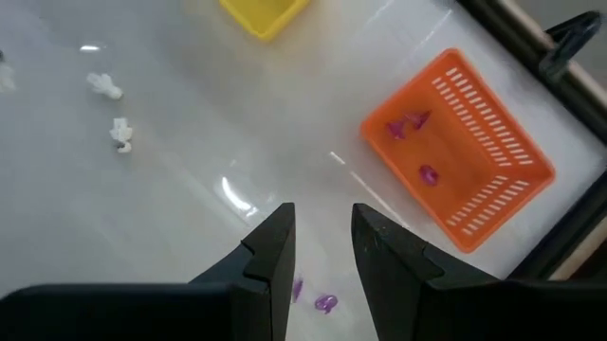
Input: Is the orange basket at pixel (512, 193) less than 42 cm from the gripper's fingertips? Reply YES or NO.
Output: YES
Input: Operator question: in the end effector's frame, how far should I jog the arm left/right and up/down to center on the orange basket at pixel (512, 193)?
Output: right by 19.0 cm / down by 6.7 cm
